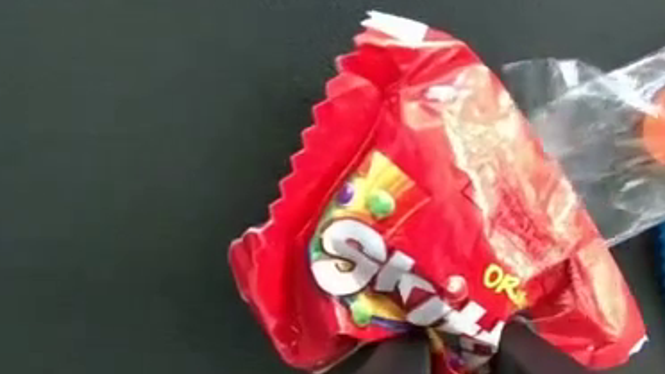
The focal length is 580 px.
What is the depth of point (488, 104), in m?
0.082
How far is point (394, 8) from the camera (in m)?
0.095
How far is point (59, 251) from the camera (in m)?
0.096
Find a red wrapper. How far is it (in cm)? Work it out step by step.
Position in the image: (429, 233)
Endpoints: (272, 339), (546, 156)
Size in the image = √((546 − 272)² + (339 − 156)²) = 329 px
True size ≈ 4.9 cm
Distance from the camera = focal length × true size / size in the image = 580 × 4.9 / 329 = 8.6 cm
